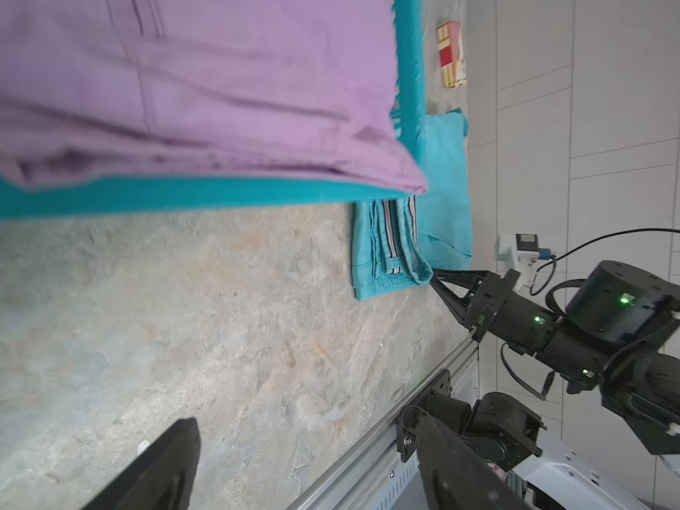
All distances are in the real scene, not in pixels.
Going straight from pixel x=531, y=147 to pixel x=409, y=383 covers 52.5 centimetres.
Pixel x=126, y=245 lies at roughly 17.2 centimetres from the camera.
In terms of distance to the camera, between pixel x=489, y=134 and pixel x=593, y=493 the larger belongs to pixel x=489, y=134.
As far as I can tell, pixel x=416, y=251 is 41.7 centimetres from the camera.
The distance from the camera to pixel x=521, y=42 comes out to 62.3 centimetres.
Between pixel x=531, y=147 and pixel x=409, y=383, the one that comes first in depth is pixel x=409, y=383.
